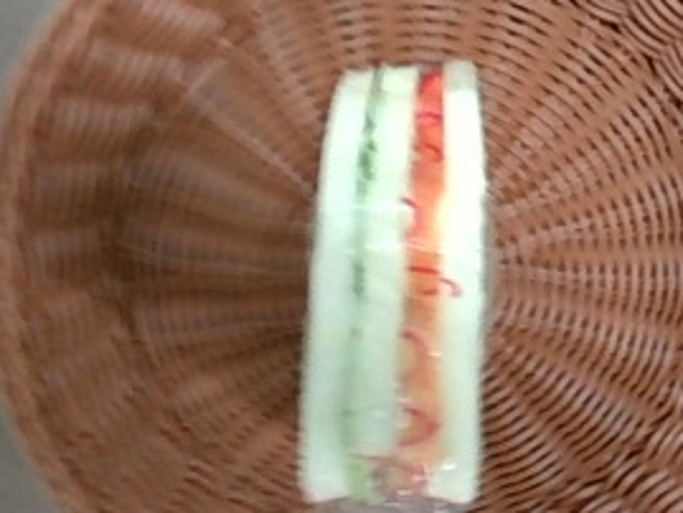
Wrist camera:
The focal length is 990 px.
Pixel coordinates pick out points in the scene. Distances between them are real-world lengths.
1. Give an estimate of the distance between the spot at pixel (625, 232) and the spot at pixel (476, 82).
77 mm.
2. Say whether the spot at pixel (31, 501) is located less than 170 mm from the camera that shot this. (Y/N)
N.
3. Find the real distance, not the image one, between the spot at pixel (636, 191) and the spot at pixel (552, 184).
31 mm.
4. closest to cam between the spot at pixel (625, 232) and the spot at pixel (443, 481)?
The spot at pixel (443, 481).
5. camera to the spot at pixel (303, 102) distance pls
353 mm.
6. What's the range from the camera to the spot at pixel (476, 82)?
345 mm.
